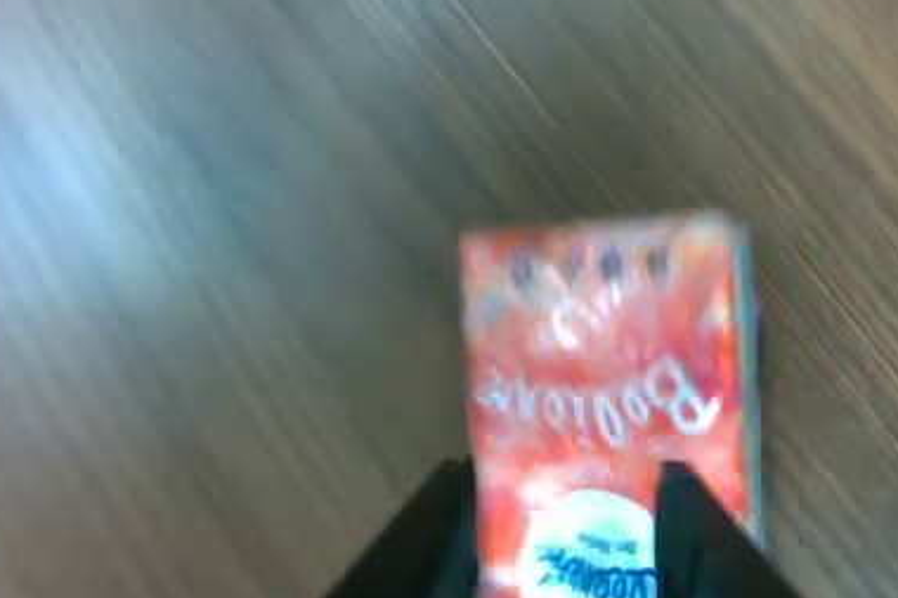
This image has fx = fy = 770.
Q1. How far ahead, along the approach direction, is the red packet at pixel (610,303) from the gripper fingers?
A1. Looks like 4.0cm.

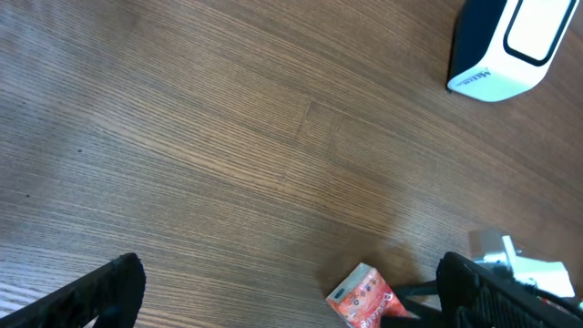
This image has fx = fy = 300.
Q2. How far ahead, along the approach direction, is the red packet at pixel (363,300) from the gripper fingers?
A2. Looks like 11.6cm.

